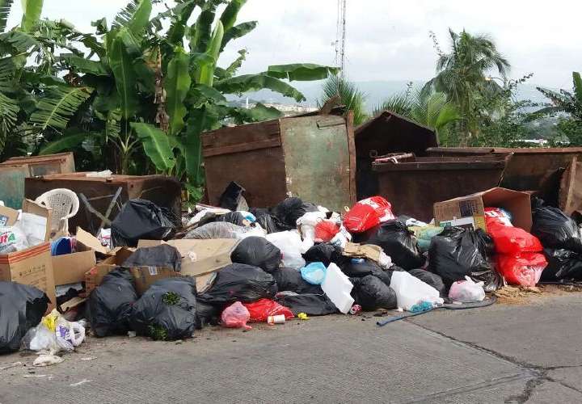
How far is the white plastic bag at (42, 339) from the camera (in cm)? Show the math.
Edges: (20, 347), (60, 347)
Physical size ≈ 26.4 cm
Size in the image = 60 - 20 = 40 px
Focal length ≈ 650 px
Distance from the camera = focal length * physical size / size in the image = 650 * 26.4 / 40 = 429.0 cm
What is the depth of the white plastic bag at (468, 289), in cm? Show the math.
Edges: (448, 293), (485, 294)
Physical size ≈ 32.3 cm
Size in the image = sqrt((485 - 448)^2 + (294 - 293)^2) = 37 px
Distance from the camera = focal length * physical size / size in the image = 650 * 32.3 / 37 = 567.4 cm
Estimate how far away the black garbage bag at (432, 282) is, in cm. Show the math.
Edges: (411, 270), (446, 295)
Physical size ≈ 38.7 cm
Size in the image = sqrt((446 - 411)^2 + (295 - 270)^2) = 43 px
Distance from the camera = focal length * physical size / size in the image = 650 * 38.7 / 43 = 585.0 cm
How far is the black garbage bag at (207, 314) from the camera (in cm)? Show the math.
Edges: (199, 302), (199, 329)
Physical size ≈ 20.3 cm
Size in the image = 329 - 302 = 27 px
Distance from the camera = focal length * physical size / size in the image = 650 * 20.3 / 27 = 488.7 cm
